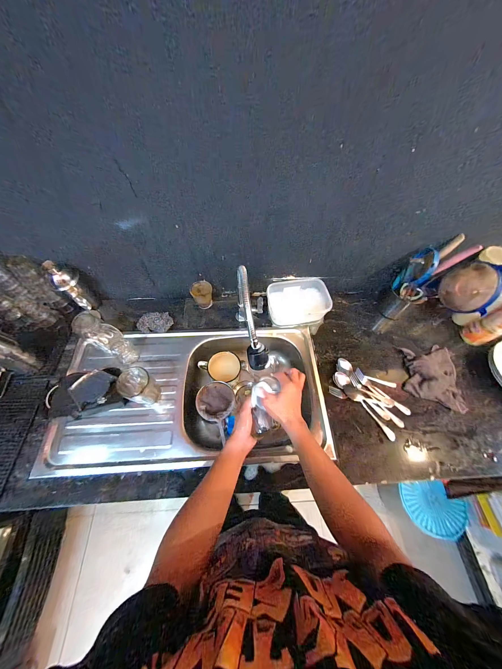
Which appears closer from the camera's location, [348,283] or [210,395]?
[210,395]

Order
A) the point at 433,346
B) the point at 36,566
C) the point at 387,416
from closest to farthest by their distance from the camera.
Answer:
the point at 387,416, the point at 433,346, the point at 36,566

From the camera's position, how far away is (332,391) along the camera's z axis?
64.9cm

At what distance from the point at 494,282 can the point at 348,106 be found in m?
0.52

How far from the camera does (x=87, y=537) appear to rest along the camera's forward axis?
1.15 m

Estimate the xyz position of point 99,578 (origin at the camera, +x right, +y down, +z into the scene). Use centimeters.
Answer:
(-76.6, 123.2, 112.4)

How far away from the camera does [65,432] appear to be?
574mm

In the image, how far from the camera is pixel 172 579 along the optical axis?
312 millimetres

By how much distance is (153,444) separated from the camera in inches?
23.43

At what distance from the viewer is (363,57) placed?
45.2 centimetres

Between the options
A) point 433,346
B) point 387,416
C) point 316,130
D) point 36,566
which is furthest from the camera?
point 36,566

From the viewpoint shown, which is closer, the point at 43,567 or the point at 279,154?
the point at 279,154

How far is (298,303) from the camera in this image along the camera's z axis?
0.78m

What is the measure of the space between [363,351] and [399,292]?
221 mm

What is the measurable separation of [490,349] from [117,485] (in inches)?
44.20

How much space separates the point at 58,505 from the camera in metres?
0.53

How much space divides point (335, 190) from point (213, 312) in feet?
1.70

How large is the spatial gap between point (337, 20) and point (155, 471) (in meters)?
1.05

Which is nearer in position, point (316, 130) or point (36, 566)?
point (316, 130)

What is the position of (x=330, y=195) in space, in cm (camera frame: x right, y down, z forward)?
(22.6, -39.3, 63.0)

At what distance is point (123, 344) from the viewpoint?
627 mm

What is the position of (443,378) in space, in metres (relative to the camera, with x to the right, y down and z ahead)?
(0.578, 0.133, 0.669)

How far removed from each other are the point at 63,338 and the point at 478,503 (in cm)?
178.7
